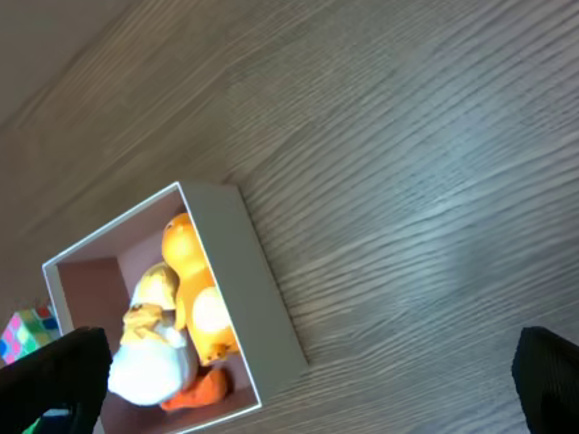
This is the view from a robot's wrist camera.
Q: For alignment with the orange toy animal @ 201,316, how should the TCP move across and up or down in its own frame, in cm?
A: 9cm left, then 18cm down
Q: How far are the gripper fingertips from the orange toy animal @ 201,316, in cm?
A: 30cm
